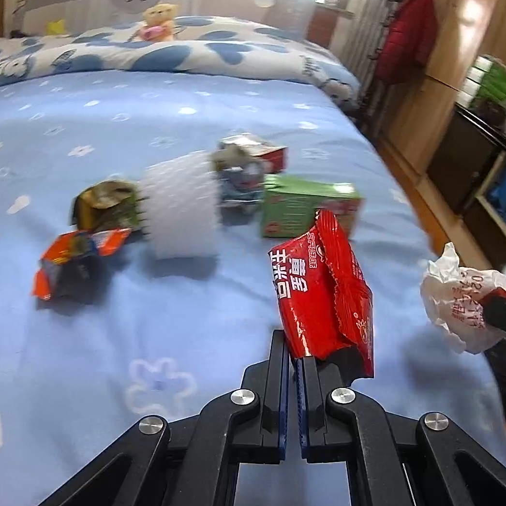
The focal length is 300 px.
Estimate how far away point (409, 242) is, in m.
0.312
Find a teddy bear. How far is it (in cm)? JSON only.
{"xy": [158, 23], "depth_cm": 74.9}
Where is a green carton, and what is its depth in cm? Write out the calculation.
Position in the image: (306, 212)
Endpoints: (261, 205), (357, 211)
Size in pixels = √((357 − 261)² + (211 − 205)²) = 96 px
True size ≈ 8.3 cm
Depth = focal length × true size ÷ size in pixels = 300 × 8.3 ÷ 96 = 25.9 cm
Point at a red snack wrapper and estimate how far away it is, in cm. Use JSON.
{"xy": [320, 289], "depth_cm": 11.8}
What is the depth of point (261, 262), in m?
0.246
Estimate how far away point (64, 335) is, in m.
0.162
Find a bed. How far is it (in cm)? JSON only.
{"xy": [45, 342], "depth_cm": 15.3}
